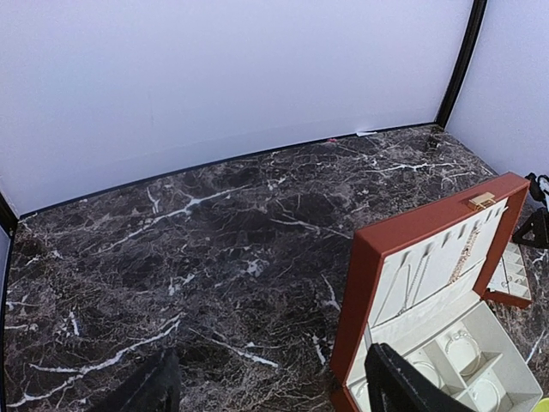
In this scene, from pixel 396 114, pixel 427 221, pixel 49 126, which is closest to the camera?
pixel 427 221

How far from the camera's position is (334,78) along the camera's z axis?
57.5 centimetres

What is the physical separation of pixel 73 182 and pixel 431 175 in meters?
0.745

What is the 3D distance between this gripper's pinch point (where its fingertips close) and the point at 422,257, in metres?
0.172

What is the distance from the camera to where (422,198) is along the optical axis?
1.732ft

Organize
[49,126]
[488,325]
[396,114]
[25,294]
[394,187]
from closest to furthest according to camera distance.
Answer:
1. [488,325]
2. [25,294]
3. [49,126]
4. [394,187]
5. [396,114]

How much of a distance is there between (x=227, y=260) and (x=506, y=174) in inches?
14.50

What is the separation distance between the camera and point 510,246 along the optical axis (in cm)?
42.1

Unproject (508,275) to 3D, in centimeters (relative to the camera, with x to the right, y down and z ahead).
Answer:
(40.8, 11.6, 37.3)

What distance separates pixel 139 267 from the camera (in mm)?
389

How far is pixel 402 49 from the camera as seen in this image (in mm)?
585

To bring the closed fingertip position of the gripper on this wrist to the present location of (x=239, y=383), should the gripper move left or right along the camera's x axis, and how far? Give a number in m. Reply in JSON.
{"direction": "left", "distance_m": 0.033}

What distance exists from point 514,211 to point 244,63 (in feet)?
1.530

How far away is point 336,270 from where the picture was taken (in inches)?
15.97

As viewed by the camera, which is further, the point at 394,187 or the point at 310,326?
the point at 394,187

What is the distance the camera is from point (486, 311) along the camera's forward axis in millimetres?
290

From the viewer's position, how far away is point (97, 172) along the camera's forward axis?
1.604 feet

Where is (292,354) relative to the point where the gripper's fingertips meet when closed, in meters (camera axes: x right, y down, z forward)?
(0.028, 0.120, 0.226)

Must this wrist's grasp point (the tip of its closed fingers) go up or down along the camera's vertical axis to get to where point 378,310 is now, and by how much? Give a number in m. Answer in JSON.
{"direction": "down", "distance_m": 0.032}

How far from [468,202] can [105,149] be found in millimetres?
535

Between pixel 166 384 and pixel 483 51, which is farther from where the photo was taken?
pixel 483 51

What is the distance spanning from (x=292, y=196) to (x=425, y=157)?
374 millimetres

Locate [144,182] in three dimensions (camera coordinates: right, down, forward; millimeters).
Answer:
(-230, -46, 518)

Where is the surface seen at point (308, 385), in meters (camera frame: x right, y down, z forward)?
(0.047, 0.203, 0.291)

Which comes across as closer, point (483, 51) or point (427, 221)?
point (427, 221)

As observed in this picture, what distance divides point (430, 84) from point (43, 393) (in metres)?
1.052

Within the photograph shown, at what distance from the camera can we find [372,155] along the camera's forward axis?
619 mm
